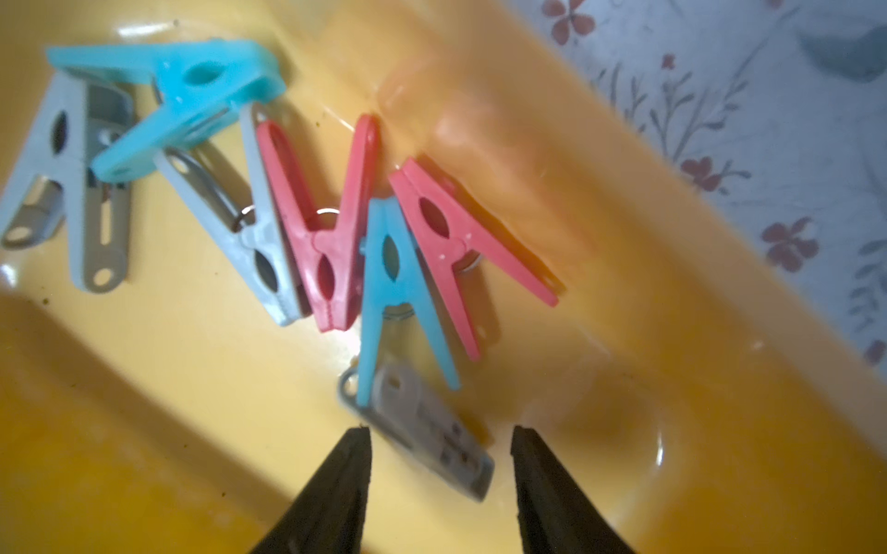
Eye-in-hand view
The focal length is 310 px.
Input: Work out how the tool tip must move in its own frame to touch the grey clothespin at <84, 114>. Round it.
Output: Looks like 9 cm left, 9 cm up and 3 cm forward.
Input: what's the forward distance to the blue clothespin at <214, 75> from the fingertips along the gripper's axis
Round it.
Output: Still 3 cm.
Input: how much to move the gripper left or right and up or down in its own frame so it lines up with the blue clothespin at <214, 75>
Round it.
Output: The in-plane displacement from the gripper axis to the blue clothespin at <214, 75> amounts to 6 cm left and 9 cm up.
